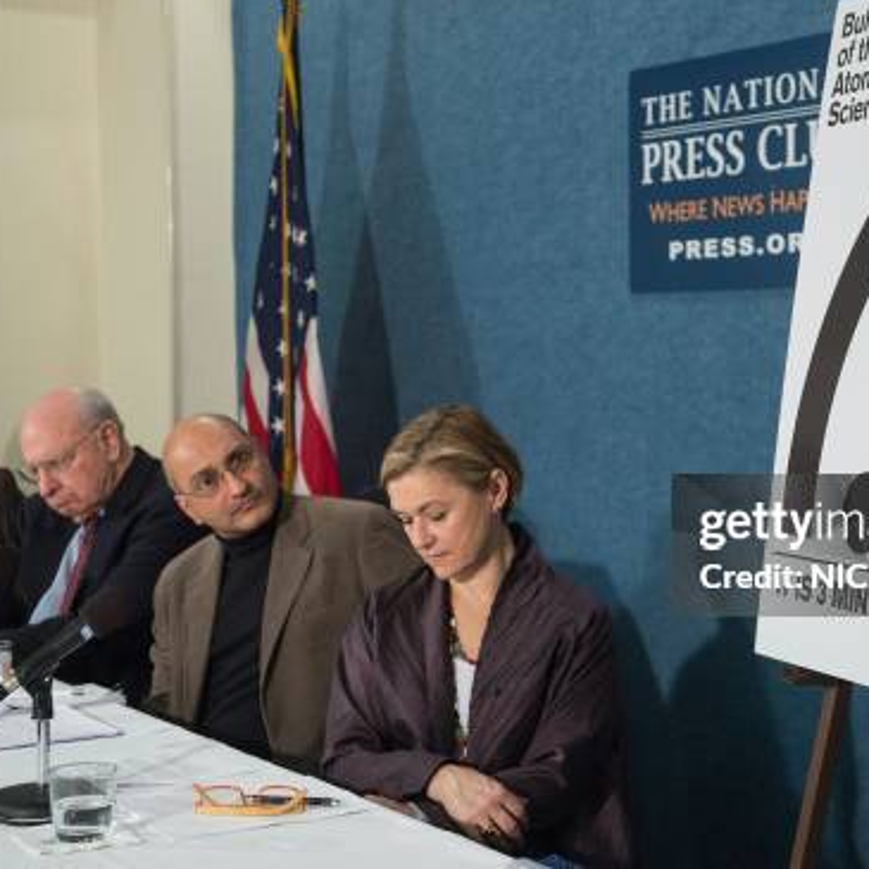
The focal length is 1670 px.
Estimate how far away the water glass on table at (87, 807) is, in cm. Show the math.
Opposite edges: (84, 761), (84, 842)
Actual size ≈ 10.6 cm
Size in pixels = 842 − 761 = 81 px
Depth = focal length × actual size / size in pixels = 1670 × 10.6 / 81 = 218.5 cm
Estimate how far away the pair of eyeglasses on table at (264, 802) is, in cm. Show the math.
Opposite edges: (194, 799), (335, 802)
Actual size ≈ 20.0 cm
Size in pixels = √((335 − 194)² + (802 − 799)²) = 141 px
Depth = focal length × actual size / size in pixels = 1670 × 20.0 / 141 = 236.9 cm
